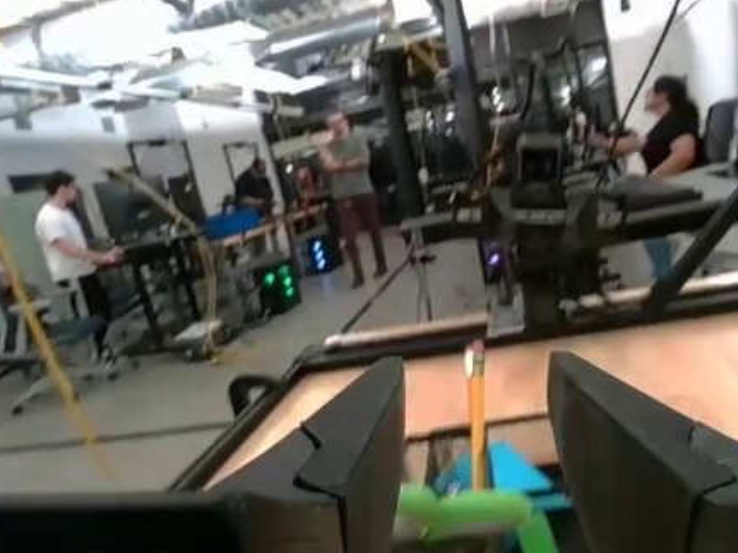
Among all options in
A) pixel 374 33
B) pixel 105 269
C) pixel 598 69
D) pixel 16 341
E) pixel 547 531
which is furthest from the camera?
pixel 374 33

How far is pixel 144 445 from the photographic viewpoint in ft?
9.58

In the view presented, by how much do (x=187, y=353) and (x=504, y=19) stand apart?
3894mm

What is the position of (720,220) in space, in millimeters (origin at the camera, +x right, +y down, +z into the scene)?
(437, -70, 649)

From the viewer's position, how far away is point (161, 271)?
458.5cm

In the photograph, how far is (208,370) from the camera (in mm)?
3949

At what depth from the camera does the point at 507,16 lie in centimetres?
481.7

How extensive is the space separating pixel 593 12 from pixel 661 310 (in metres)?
4.94

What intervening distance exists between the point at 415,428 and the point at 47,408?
13.206ft

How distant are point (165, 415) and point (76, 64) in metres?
3.46

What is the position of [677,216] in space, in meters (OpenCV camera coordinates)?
(0.633, -0.123, 1.082)

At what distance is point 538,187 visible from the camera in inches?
22.72

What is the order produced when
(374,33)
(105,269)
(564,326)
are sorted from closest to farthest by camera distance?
(564,326), (105,269), (374,33)

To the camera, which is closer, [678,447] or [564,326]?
[678,447]

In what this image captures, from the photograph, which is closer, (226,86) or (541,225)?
(541,225)

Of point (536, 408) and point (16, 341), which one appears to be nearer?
point (536, 408)

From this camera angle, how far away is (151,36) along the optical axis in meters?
4.96

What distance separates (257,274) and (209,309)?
0.51m

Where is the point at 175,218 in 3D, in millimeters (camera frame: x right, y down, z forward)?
(-1511, -459, 4519)

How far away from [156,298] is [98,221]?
729 millimetres

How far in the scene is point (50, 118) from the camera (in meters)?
5.36

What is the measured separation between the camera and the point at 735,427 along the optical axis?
42.7 cm

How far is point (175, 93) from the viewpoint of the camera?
5.42 metres
